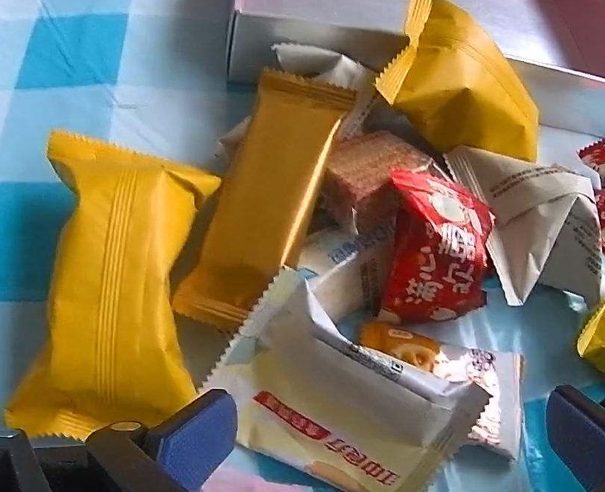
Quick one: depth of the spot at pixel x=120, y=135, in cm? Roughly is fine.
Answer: roughly 24cm
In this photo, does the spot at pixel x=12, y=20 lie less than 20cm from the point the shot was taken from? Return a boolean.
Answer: false
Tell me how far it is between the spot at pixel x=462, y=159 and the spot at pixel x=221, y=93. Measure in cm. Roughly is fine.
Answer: roughly 12cm
